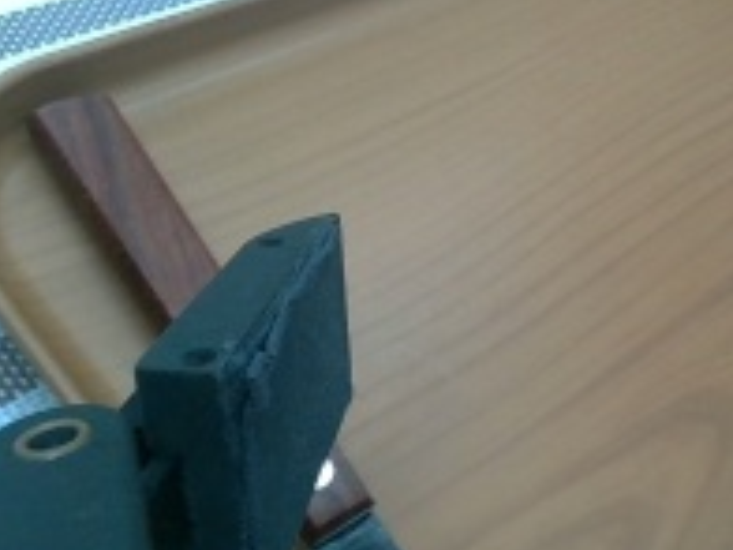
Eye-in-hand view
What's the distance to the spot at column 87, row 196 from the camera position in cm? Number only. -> 16.0
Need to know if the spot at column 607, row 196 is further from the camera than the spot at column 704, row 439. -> yes
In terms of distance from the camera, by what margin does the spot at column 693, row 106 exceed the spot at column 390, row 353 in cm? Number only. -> 6.7
